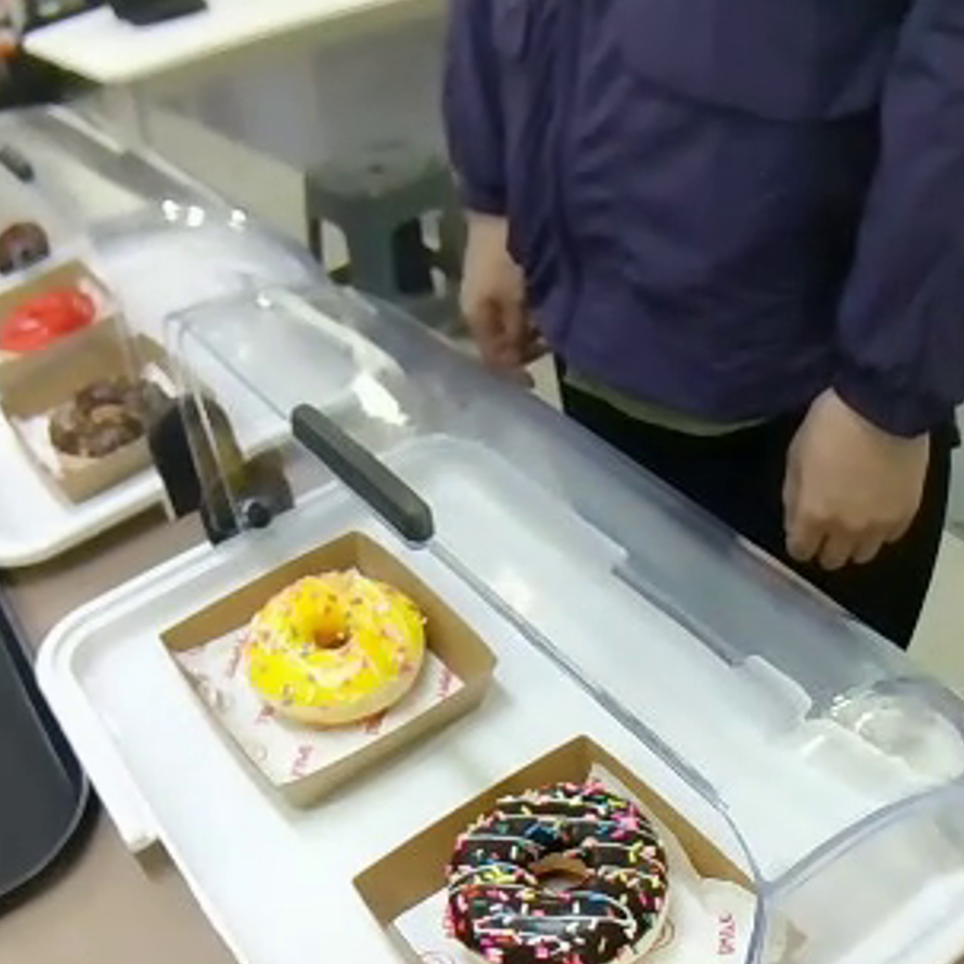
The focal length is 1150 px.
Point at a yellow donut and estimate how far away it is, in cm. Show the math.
Position in the image: (335, 647)
Endpoints: (249, 661), (423, 636)
Apparent span = √((423 − 249)² + (661 − 636)²) = 176 px
Real span ≈ 9.0 cm
Distance = focal length × real span / apparent span = 1150 × 9.0 / 176 = 58.8 cm
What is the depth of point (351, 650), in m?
0.574
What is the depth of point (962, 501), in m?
1.952
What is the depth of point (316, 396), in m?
0.493
